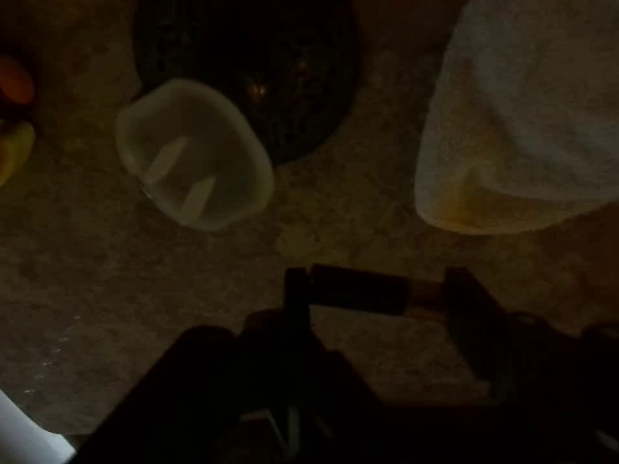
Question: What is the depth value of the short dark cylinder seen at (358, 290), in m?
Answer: 0.164

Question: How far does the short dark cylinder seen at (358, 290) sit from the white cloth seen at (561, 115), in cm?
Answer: 10.3

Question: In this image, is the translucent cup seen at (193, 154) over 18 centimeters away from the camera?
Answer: No.

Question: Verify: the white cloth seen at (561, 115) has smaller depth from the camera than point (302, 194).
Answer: Yes.

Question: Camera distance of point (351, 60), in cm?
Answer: 19.0

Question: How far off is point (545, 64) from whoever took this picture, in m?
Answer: 0.172

